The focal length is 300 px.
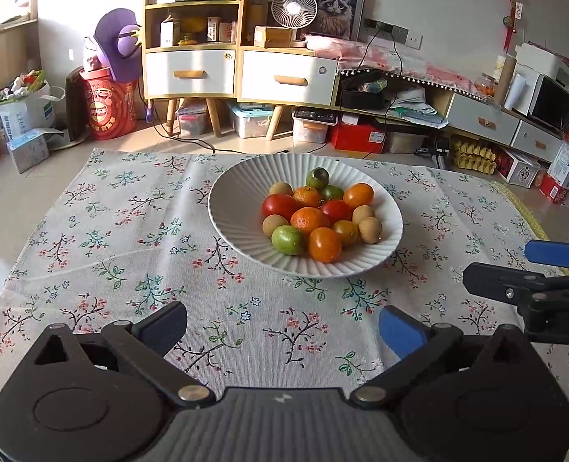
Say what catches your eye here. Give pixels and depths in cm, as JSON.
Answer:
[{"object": "white ribbed bowl", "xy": [236, 199], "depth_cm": 32.8}, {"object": "floral tablecloth", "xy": [131, 251], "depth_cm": 28.8}, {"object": "red bucket", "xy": [109, 108], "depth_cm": 107.6}]

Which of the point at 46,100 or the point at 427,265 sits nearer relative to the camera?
the point at 427,265

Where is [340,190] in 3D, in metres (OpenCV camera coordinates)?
(0.064, -0.046, 0.342)

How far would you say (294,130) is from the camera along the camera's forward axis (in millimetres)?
1251

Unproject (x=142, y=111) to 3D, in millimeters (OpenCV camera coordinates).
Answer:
(-677, -574, 1240)

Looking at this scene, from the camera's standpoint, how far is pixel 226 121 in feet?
4.085

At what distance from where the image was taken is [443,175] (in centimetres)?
48.5

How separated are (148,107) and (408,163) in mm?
1175

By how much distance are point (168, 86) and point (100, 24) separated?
426 millimetres

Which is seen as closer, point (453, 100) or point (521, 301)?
point (521, 301)

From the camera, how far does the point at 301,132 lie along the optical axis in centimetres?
123.6

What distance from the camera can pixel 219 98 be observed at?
3.587 ft

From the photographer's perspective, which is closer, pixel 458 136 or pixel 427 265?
pixel 427 265

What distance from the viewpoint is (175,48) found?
36.53 inches

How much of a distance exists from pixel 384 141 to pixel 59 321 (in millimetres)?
1298

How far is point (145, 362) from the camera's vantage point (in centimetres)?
6.9

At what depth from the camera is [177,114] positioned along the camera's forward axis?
1159mm

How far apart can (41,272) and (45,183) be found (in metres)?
0.967
